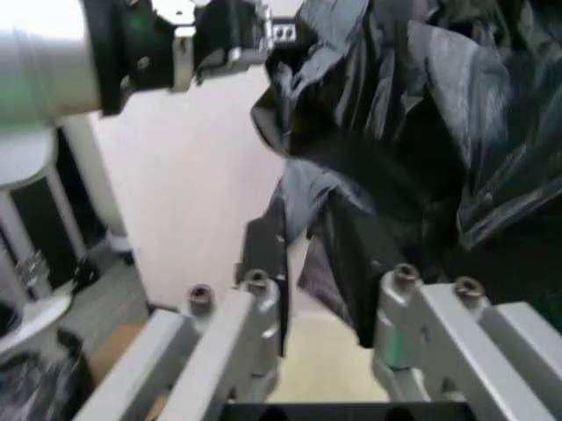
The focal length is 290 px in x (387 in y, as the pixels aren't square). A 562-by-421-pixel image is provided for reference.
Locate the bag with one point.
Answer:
[369, 210]

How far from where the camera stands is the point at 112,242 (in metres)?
1.244

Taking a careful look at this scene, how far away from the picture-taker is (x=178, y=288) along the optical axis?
80.3 cm

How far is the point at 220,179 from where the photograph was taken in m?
0.605

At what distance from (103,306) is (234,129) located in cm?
81.0

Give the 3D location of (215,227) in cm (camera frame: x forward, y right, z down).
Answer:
(66.0, -14.6, 2.6)

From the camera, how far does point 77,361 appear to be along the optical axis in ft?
1.988

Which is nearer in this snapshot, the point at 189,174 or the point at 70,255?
the point at 189,174

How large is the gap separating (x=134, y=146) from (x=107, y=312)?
548mm

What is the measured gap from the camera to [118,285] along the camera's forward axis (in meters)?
1.115

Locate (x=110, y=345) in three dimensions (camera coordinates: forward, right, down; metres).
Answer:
(0.746, -0.444, 0.262)

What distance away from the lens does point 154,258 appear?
0.800m

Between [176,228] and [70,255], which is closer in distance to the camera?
[176,228]

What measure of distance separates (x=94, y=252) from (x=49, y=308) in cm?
36.4

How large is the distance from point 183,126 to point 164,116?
0.049 meters

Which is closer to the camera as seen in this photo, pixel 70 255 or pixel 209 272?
pixel 209 272

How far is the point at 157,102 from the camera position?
0.606m

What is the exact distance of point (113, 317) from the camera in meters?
0.956
